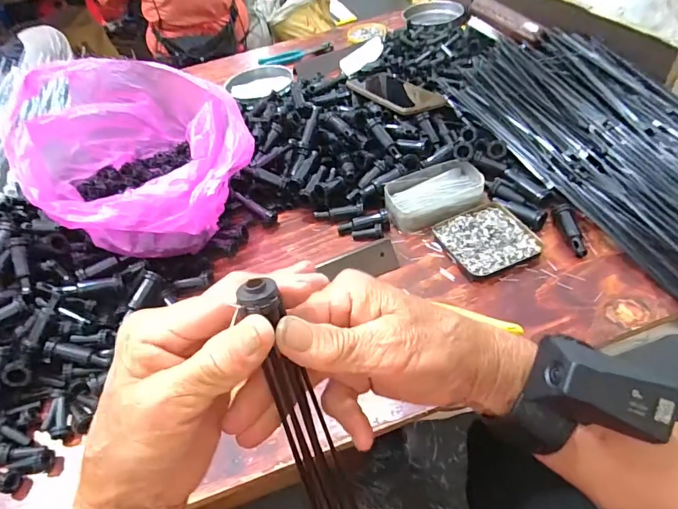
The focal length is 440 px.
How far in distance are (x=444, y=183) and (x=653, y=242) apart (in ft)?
0.775

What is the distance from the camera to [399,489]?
3.212 feet

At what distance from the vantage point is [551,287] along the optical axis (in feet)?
1.516

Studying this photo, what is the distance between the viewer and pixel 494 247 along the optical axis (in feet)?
1.654

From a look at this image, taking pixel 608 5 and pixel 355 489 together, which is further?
pixel 608 5

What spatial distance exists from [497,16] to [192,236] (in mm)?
612

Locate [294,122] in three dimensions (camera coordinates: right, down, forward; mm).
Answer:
(-64, -190, 632)

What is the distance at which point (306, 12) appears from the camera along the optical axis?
6.209 feet

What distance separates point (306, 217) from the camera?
58.5cm

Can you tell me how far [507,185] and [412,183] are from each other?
117 mm

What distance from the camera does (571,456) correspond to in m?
0.243

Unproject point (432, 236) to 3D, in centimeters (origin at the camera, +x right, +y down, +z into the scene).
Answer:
(11.4, -2.2, 53.7)

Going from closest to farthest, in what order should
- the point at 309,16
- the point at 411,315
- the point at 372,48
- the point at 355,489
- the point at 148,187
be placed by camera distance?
1. the point at 411,315
2. the point at 148,187
3. the point at 372,48
4. the point at 355,489
5. the point at 309,16

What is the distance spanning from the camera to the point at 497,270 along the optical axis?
0.483 metres

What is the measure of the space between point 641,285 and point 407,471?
732 mm

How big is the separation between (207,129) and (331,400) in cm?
41.5

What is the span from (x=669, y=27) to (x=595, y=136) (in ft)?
4.811

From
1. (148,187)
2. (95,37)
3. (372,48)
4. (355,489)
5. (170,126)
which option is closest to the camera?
(148,187)

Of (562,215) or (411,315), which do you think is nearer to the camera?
(411,315)

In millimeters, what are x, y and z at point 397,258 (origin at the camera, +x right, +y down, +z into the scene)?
(68, 4, 511)

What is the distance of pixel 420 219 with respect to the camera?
1.742 feet

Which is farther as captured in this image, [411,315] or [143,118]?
[143,118]

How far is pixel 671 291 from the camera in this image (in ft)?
1.442
